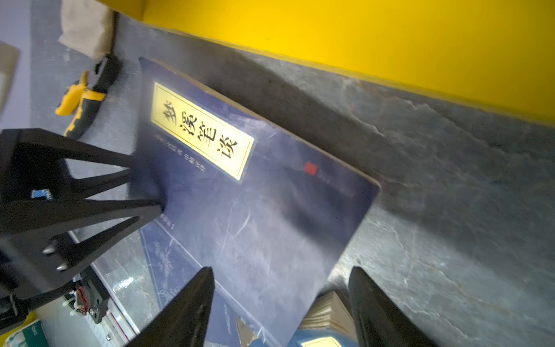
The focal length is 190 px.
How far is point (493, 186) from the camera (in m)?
0.101
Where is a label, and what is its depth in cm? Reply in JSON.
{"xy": [214, 139], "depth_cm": 13.6}
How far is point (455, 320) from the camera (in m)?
0.114
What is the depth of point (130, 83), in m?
0.232
